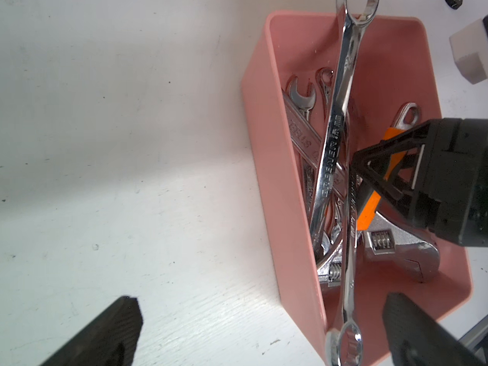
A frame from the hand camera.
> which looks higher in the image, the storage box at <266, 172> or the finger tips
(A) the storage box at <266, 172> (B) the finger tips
(A) the storage box at <266, 172>
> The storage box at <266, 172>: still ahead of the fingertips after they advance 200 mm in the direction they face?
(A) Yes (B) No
(B) No
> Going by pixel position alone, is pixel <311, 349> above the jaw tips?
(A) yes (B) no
(B) no
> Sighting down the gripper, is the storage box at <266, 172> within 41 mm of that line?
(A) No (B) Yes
(B) Yes
